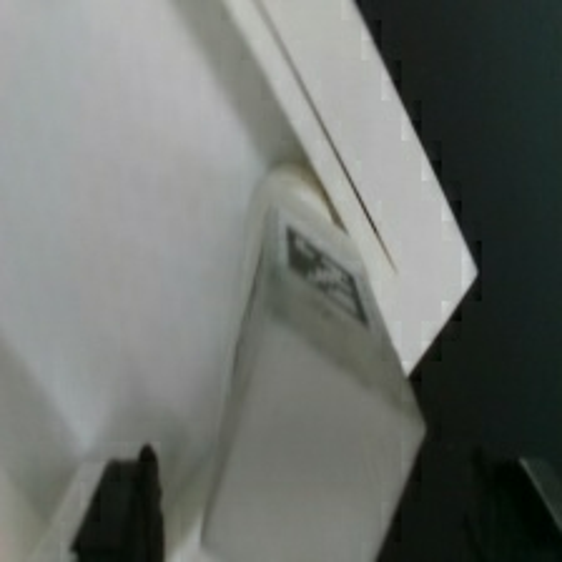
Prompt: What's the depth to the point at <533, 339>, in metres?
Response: 0.180 m

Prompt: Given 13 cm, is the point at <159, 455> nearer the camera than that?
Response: no

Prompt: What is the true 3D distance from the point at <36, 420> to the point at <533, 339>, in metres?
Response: 0.222 m

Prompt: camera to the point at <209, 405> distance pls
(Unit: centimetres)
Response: 17.6 cm

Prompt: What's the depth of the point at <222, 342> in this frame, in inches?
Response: 6.7 in

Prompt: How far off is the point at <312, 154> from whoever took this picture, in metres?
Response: 0.130 m

